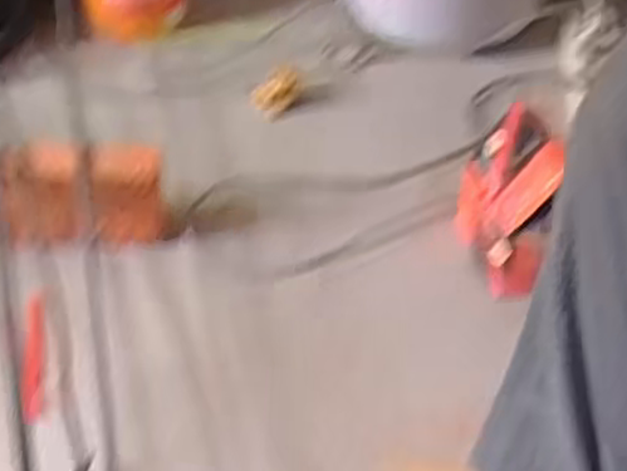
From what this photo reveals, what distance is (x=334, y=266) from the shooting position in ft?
3.110

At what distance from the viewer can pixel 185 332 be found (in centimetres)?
86.5

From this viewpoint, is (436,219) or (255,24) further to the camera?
(255,24)

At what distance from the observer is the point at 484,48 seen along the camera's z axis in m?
1.263

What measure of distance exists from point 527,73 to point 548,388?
2.479 ft

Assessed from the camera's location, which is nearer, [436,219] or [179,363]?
[179,363]

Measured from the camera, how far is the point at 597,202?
1.501 feet

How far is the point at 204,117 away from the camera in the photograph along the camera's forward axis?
1124mm

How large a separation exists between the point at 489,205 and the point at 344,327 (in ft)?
0.604

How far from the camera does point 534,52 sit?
1261 millimetres

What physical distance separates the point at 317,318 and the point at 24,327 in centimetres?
28.0

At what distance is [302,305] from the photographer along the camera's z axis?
92.0 cm

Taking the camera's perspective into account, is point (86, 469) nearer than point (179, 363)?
Yes

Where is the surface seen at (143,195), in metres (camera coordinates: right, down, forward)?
(-0.169, -0.040, 0.918)

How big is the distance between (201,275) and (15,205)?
0.630 feet

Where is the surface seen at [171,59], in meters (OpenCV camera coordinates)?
(-0.183, -0.227, 1.187)

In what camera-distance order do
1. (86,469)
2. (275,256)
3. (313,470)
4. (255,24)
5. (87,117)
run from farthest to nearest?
(255,24), (87,117), (275,256), (313,470), (86,469)

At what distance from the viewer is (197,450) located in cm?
82.2

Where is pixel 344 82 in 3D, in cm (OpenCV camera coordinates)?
(3.8, -19.6, 119.8)

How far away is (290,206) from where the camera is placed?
1.028m

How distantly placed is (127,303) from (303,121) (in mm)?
398

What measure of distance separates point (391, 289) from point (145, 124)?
38.8 cm

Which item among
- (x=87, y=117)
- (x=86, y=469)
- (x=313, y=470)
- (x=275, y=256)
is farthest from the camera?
(x=87, y=117)
